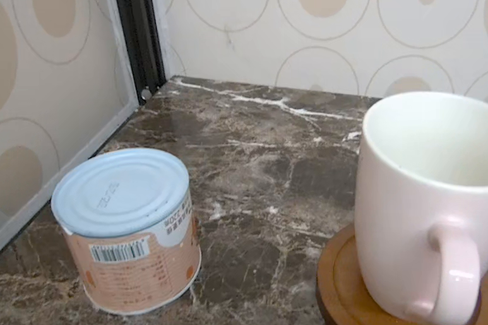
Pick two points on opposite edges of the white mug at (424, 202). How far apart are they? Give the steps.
True size ≈ 11.6 cm
Edges: (379, 304), (471, 98)
Apparent size = √((471 − 379)² + (304 − 98)²) = 226 px
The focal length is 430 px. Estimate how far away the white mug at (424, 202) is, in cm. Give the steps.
Depth = focal length × true size / apparent size = 430 × 11.6 / 226 = 22.1 cm
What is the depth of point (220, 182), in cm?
35.3
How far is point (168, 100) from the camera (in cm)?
46.0
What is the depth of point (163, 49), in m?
0.535
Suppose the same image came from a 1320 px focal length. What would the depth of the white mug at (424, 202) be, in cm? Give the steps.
Depth = focal length × true size / apparent size = 1320 × 11.6 / 226 = 67.8 cm
